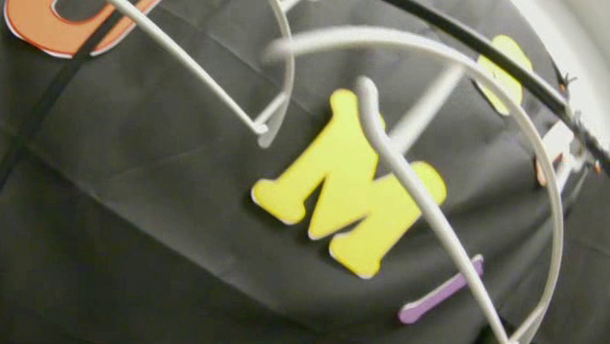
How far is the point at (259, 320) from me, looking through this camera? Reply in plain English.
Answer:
It's about 60.7 centimetres away.
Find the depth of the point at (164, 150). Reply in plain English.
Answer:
It's 47.9 centimetres away.
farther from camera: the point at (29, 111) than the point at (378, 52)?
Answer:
No
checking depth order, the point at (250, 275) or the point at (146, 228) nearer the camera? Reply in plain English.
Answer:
The point at (146, 228) is in front.
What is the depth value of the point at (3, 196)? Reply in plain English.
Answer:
I'd say 40.1 centimetres.
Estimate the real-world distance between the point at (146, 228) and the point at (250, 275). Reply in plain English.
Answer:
About 20.8 centimetres, straight-line.
